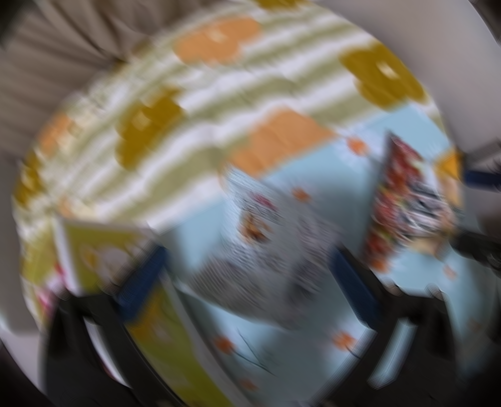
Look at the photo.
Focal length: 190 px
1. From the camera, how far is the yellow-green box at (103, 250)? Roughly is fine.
11 centimetres
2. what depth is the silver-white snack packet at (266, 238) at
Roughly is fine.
12 centimetres
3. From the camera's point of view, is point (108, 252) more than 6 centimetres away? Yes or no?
yes
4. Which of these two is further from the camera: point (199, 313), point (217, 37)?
point (217, 37)
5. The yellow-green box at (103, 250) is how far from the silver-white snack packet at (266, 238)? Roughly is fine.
12 centimetres
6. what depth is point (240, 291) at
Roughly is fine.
11 centimetres
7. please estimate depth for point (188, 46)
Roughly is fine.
47 centimetres
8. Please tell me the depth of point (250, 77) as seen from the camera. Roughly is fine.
42 centimetres
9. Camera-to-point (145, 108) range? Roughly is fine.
46 centimetres
